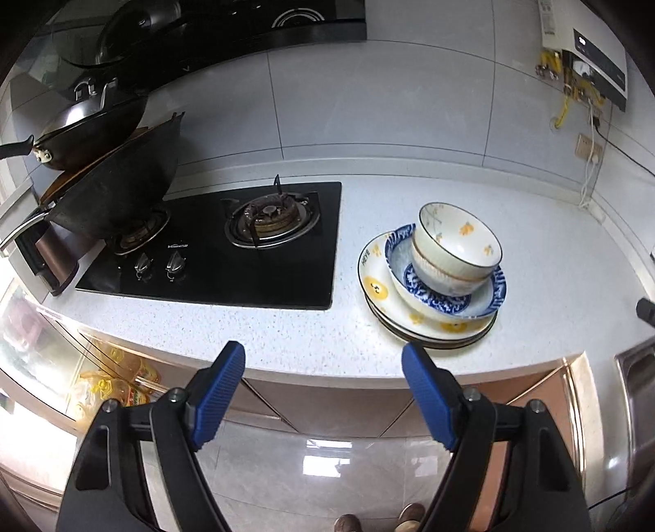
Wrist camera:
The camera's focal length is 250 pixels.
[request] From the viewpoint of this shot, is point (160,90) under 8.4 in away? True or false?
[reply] false
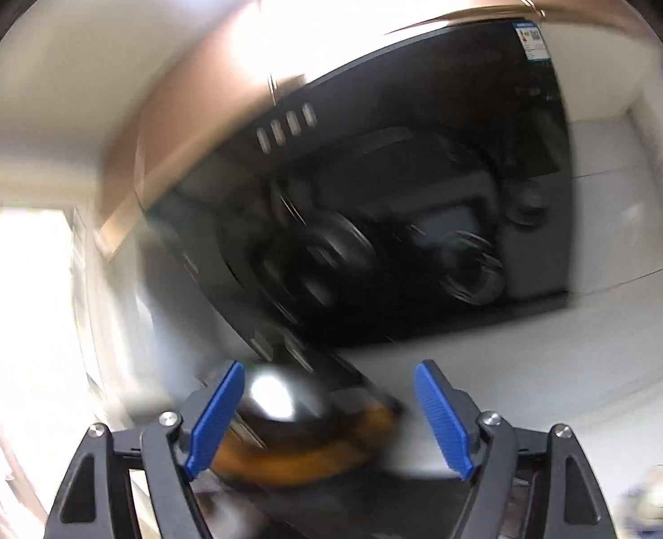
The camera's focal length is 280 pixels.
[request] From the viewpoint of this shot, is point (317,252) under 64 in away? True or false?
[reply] true
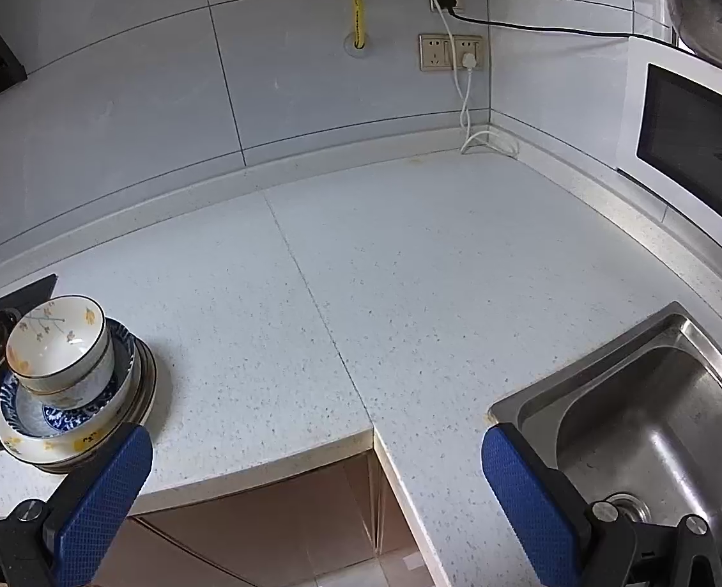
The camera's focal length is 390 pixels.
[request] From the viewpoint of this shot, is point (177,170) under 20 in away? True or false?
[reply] false
